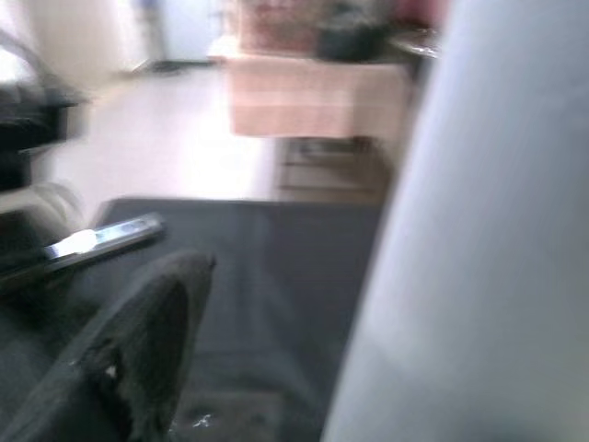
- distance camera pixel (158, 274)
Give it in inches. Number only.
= 3.2
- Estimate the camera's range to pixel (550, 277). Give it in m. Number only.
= 0.091
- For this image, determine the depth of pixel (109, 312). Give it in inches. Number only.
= 2.7
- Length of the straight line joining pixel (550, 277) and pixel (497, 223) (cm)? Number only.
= 3.4
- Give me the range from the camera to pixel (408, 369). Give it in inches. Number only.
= 3.9
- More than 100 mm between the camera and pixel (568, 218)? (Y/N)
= N.
